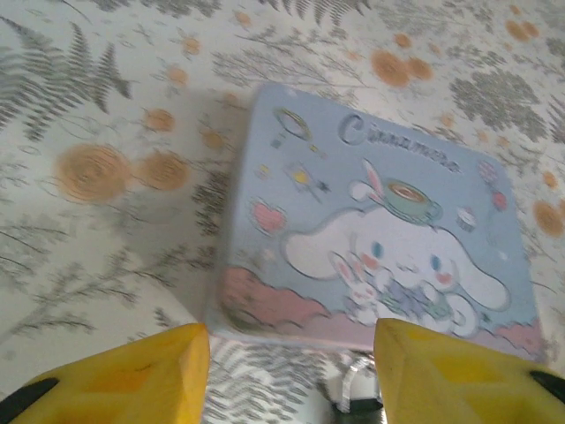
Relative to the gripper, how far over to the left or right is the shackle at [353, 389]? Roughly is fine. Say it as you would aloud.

Right by forty millimetres

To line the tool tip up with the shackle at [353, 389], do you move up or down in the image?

Down

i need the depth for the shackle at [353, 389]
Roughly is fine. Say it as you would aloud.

Two hundred twelve millimetres

